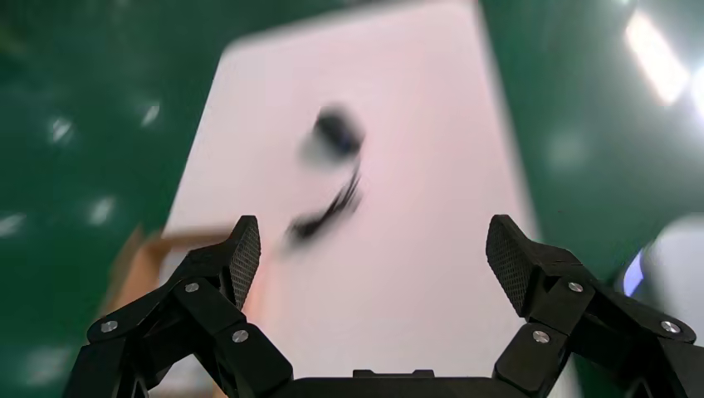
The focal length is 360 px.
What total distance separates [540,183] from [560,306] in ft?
1.23

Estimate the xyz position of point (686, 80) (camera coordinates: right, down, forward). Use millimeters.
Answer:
(401, -148, 431)

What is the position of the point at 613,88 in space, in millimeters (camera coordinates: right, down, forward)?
(328, -145, 451)

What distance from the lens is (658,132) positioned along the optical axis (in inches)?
16.31

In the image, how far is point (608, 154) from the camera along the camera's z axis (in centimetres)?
41.9

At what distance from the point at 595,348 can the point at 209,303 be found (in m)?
0.11

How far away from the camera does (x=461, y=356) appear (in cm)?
37.1

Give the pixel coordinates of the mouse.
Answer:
(337,133)

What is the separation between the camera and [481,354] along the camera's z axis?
36.7 centimetres

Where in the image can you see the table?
(432,125)

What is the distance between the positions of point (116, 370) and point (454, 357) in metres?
0.36

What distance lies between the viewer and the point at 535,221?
0.41 m

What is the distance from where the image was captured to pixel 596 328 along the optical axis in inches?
3.94

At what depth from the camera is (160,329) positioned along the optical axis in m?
0.10

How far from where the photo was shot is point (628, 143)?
41.8 cm
